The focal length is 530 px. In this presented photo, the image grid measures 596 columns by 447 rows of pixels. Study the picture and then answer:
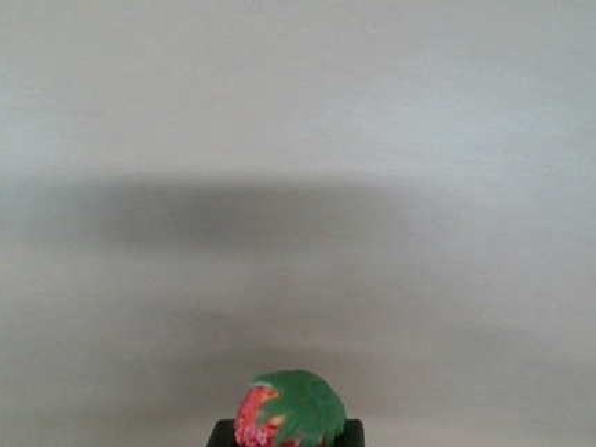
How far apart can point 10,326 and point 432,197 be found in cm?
20.5

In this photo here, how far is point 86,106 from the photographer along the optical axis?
24.0cm

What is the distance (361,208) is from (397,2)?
0.09m

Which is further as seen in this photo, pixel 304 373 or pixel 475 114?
pixel 475 114

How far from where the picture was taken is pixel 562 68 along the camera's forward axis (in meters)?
0.21

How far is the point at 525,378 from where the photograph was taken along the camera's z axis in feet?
0.75

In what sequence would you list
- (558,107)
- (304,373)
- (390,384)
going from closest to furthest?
(304,373)
(558,107)
(390,384)

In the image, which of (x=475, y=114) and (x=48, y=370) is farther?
(x=48, y=370)

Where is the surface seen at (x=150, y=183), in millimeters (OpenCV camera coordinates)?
(-65, -17, 240)

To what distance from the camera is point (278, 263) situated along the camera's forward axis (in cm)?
23.7

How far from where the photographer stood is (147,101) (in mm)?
236

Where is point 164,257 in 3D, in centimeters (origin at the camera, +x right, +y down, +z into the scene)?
(-6.0, 1.6, 24.3)

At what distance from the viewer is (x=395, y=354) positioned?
235mm

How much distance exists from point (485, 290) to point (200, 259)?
0.13 metres

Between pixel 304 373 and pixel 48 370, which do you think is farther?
pixel 48 370

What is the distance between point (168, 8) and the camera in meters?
0.23

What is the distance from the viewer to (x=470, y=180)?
8.82 inches

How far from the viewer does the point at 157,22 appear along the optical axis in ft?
0.76

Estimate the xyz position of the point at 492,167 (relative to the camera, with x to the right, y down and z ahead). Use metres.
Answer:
(0.082, -0.024, 0.222)

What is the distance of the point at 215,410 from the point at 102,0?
18.8 cm

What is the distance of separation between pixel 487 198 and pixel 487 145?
0.074 ft

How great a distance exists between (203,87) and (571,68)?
0.15 m

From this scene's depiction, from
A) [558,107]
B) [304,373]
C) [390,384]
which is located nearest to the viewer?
[304,373]
